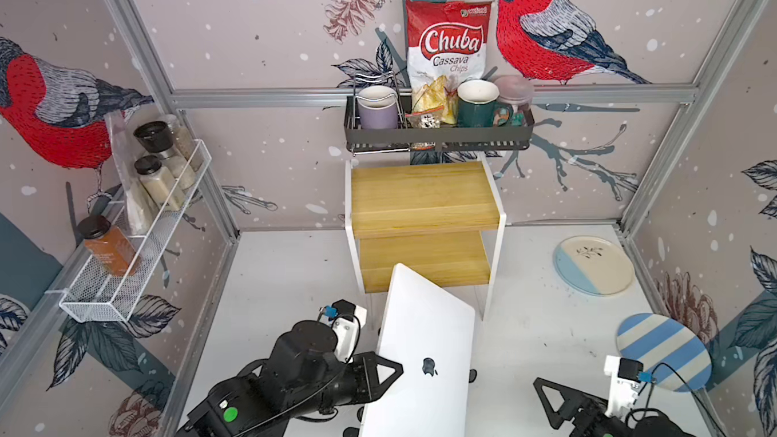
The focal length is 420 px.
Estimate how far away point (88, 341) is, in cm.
73.2
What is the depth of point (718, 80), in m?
0.907
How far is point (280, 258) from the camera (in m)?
1.193
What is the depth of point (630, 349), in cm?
96.5
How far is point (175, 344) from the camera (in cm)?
99.8
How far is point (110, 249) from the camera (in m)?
0.677
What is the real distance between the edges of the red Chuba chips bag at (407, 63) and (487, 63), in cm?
16.9
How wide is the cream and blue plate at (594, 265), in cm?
21.5
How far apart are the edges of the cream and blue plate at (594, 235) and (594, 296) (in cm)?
20.0
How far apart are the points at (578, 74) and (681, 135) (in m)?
0.311
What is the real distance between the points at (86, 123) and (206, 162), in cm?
22.9
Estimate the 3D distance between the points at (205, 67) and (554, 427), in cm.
98.0
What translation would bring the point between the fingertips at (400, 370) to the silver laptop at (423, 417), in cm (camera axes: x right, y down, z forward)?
3.7, 8.5, 2.8
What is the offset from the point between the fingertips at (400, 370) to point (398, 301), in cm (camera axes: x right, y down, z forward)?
-0.3, -10.5, 3.1
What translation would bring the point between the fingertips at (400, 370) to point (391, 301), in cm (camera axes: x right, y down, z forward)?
-1.5, -10.5, 3.1
